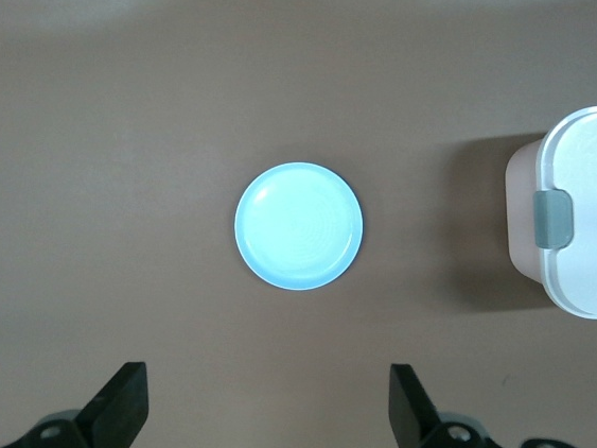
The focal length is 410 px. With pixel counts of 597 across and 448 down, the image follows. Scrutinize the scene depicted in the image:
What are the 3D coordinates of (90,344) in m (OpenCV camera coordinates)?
(-0.326, 0.189, 0.632)

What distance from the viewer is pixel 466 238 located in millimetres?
610

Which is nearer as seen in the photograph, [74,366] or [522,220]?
[522,220]

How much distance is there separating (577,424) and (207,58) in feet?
2.572

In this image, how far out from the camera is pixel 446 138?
60.1cm

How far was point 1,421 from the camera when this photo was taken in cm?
64.3

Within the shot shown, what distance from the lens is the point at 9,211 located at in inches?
24.46

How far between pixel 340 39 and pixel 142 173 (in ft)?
1.151

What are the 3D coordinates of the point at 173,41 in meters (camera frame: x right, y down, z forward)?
(-0.183, -0.266, 0.601)

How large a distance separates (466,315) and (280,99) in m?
0.425

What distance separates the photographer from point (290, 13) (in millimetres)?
595

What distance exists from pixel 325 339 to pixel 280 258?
14.2 centimetres

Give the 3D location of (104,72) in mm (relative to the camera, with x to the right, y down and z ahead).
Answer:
(-288, -224, 606)

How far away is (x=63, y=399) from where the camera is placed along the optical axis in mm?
639

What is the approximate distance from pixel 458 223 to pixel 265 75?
0.357 m

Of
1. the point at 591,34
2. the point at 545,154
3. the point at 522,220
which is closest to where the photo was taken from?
the point at 545,154

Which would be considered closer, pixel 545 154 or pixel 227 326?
pixel 545 154

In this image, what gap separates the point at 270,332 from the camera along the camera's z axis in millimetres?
625

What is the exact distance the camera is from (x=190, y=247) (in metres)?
0.620

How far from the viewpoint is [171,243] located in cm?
62.0

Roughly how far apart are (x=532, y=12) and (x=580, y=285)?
1.282ft

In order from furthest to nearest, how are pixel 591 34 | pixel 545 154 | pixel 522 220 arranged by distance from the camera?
1. pixel 591 34
2. pixel 522 220
3. pixel 545 154
